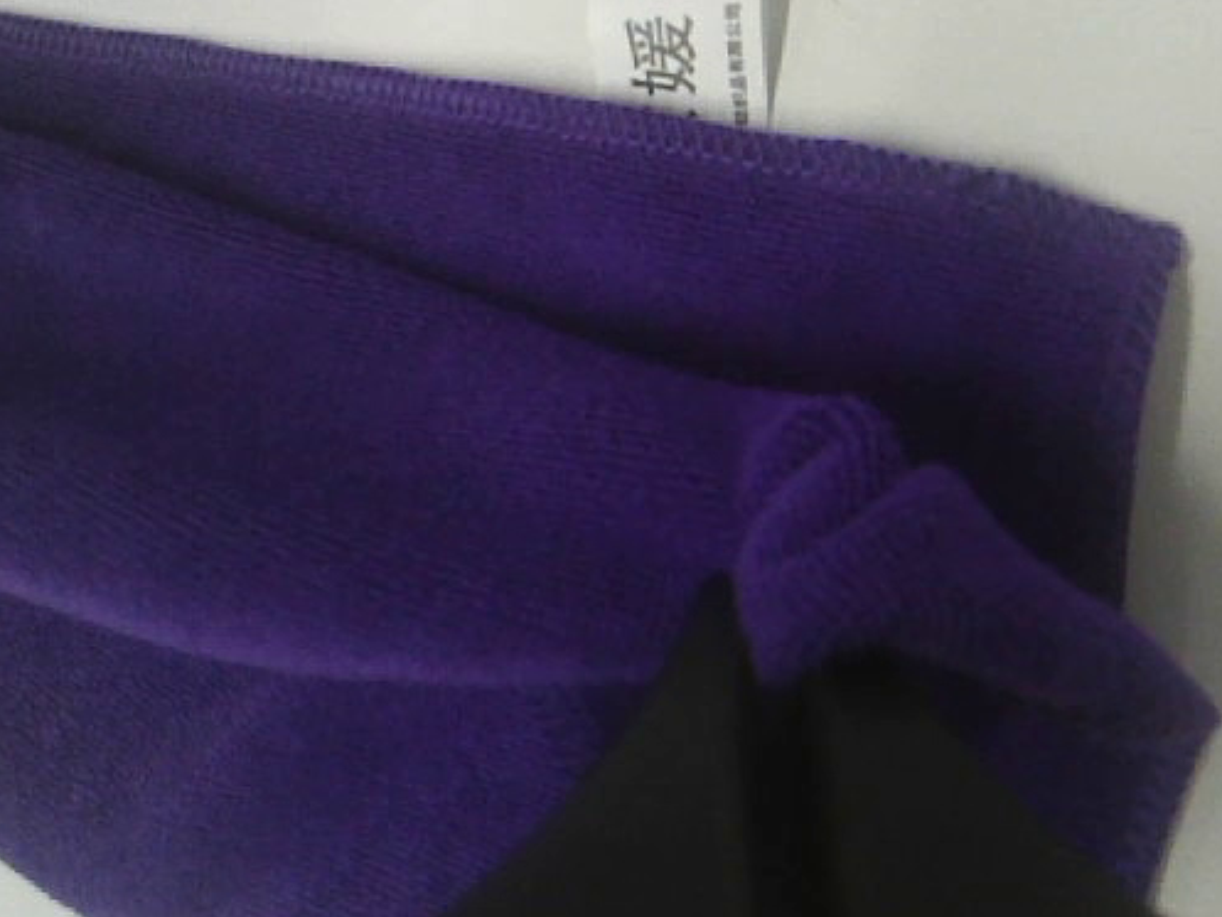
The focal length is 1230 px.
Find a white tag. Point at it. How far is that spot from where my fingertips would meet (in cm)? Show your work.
Where the fingertips would meet: at (764, 668), depth ≈ 12.0 cm
White tag: at (692, 47), depth ≈ 15.4 cm
Forward = object depth − fingertip depth = 15.4 − 12.0 = 3.4 cm
Right of the fingertips ≈ -0.9 cm
Down from the fingertips ≈ -6.9 cm
Total distance = √(forward² + right² + down²) = √(3.4² + (-0.9)² + (-6.9)²) = 7.7 cm
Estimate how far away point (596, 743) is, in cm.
14.8
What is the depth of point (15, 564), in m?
0.15
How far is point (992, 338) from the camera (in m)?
0.14
